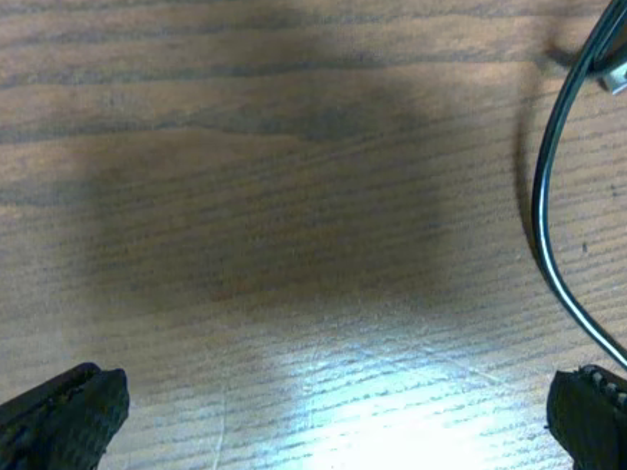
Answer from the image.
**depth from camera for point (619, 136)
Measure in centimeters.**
14.7 centimeters.

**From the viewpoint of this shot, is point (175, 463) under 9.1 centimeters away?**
No.

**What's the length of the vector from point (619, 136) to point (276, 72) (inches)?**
4.5 inches.

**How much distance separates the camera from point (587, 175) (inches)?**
5.8 inches.

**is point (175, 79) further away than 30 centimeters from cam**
No.

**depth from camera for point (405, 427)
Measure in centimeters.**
14.5 centimeters.

